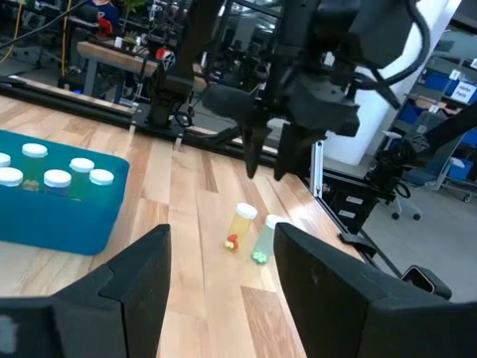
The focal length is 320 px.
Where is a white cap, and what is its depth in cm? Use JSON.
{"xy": [6, 175], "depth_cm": 31.4}
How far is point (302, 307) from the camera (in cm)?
8.5
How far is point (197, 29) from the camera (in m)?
0.59
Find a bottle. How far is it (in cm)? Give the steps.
Location: (244, 212)
Edges: (227, 248), (249, 205)
Span in the image = sqrt((249 - 227)^2 + (248 - 205)^2) = 48 px
Physical span ≈ 6.5 cm
Depth = focal length * physical span / span in the image = 320 * 6.5 / 48 = 43.3 cm
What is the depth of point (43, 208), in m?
0.30
